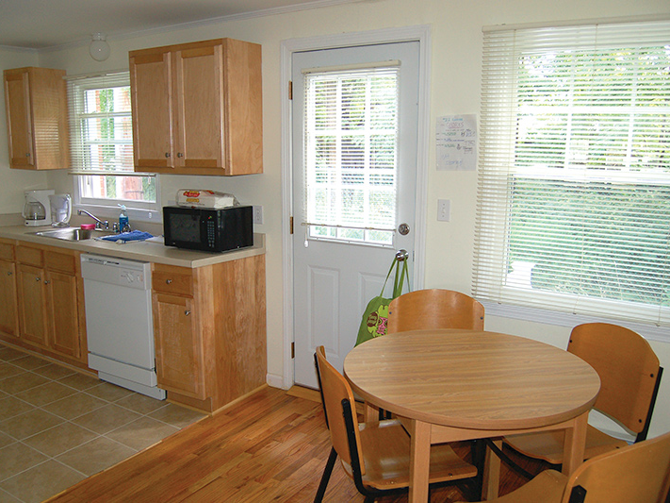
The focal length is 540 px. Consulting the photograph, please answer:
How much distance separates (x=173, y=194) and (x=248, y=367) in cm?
145

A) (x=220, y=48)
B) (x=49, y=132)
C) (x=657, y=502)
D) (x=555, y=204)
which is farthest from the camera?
(x=49, y=132)

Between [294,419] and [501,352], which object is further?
[294,419]

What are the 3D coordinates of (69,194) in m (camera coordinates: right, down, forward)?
(-2.36, -0.50, 4.74)

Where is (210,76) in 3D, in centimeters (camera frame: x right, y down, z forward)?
(-76, -106, 328)

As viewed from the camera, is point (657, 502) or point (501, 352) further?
point (501, 352)

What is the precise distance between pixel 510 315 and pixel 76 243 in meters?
2.88

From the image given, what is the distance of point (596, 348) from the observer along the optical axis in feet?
7.62

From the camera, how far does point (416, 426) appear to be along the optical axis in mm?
1709

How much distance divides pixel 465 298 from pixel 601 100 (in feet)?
3.70

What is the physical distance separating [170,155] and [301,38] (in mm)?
1134

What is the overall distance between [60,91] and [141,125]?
1508 millimetres

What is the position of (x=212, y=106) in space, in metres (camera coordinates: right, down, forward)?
(-0.75, -0.89, 3.30)

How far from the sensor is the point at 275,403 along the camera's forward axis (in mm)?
3488

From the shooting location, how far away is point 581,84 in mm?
2579

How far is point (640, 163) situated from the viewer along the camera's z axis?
8.21ft

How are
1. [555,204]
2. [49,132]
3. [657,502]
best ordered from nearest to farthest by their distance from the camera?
[657,502] → [555,204] → [49,132]

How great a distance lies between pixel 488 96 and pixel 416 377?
1.61 meters

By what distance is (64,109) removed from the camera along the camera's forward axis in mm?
4629

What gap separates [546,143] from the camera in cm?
270

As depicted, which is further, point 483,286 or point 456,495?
point 483,286

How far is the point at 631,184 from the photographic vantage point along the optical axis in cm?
253

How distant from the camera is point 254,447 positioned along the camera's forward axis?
9.63ft
